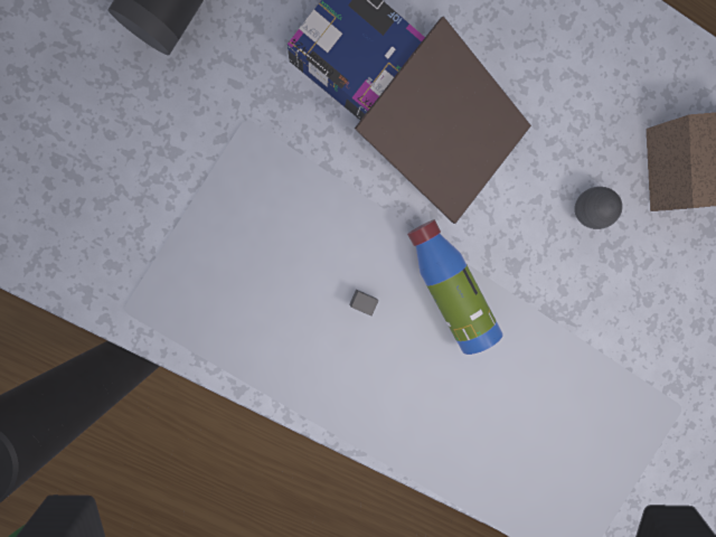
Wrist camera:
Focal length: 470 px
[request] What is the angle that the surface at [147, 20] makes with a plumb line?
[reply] approximately 64 deg
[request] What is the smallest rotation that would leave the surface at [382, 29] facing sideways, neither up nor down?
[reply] approximately 90 deg
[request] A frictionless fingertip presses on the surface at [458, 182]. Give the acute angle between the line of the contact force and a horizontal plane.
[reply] approximately 71 deg
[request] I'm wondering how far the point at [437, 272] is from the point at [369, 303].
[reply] approximately 7.2 centimetres
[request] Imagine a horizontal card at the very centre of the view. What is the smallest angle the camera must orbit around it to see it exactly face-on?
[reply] approximately 7 deg
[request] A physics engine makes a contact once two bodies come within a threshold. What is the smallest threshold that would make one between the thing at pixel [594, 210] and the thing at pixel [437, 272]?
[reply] approximately 12.6 centimetres
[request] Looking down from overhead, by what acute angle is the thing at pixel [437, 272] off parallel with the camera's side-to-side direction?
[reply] approximately 61 deg
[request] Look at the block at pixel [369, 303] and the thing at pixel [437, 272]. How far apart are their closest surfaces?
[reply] approximately 4.8 centimetres
